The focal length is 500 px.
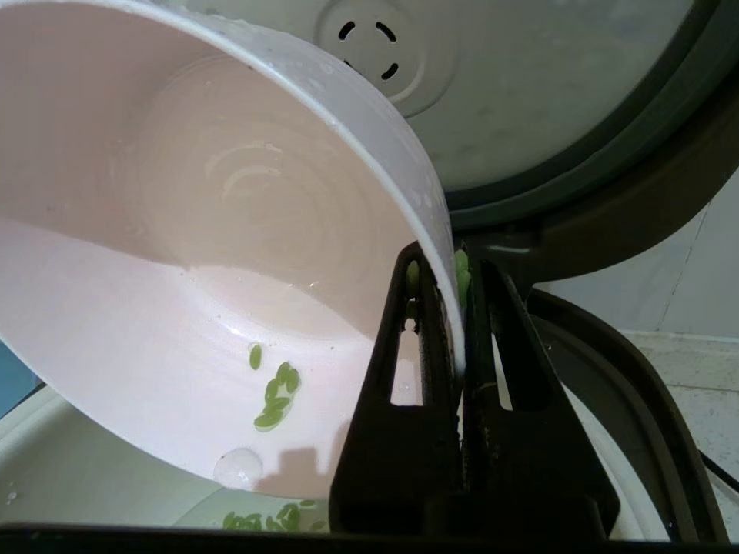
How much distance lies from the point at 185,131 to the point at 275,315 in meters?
0.076

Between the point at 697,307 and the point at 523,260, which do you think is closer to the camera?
the point at 523,260

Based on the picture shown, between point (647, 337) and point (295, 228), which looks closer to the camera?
point (295, 228)

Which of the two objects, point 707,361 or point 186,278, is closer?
point 186,278

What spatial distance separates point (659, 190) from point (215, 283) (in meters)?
0.171

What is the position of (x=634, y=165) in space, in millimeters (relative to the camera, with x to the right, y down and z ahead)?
(96, -40, 174)

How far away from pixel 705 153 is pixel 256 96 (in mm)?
145

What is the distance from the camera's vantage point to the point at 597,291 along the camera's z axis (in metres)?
0.392

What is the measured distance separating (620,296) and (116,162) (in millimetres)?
365

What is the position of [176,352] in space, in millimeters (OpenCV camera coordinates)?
(-74, 29, 197)

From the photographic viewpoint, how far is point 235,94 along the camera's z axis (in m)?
0.158

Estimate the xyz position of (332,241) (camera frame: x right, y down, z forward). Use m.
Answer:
(-0.013, -0.013, 0.182)

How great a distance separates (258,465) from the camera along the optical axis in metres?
0.183

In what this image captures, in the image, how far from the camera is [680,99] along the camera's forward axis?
0.505 feet

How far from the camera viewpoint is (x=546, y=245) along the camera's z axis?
0.201 metres

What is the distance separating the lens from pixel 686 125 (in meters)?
0.158

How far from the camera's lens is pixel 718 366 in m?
0.384

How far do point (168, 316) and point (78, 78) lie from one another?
0.295 feet

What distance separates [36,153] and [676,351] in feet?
1.442

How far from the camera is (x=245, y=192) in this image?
0.594 ft

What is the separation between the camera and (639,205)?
0.177m
